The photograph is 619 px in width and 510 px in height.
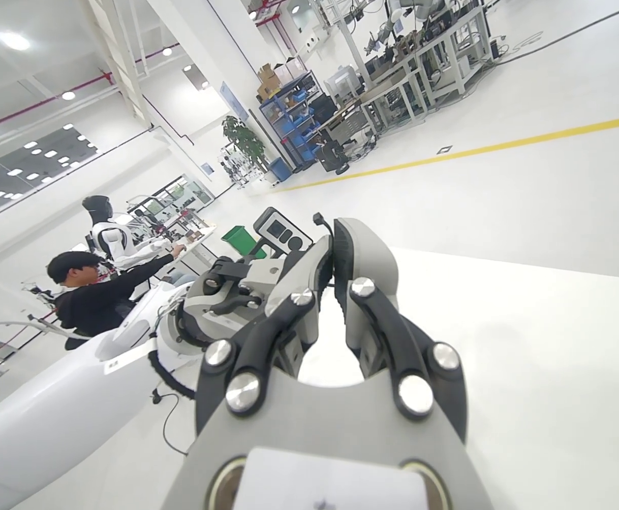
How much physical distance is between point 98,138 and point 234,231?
522.9 centimetres

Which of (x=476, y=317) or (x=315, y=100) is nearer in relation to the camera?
(x=476, y=317)

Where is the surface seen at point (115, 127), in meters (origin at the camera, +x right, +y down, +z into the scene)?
(-4.424, -2.991, 5.429)

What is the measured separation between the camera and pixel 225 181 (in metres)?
6.122

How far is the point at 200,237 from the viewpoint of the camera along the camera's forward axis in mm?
2597

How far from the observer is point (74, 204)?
16.595 ft

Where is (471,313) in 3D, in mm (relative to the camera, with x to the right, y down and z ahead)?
(243, 87, 324)

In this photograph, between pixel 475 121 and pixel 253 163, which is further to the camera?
pixel 253 163

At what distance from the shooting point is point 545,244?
97.2 centimetres

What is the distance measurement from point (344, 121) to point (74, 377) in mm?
4341

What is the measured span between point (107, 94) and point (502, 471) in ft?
25.960

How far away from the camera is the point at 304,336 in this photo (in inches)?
3.48

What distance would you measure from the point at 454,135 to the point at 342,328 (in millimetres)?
2718

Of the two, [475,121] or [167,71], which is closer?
[475,121]

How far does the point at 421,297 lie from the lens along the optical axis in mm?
394

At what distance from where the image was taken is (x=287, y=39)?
515.3cm

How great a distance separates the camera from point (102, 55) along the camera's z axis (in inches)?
182.45

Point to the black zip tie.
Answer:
(320, 219)
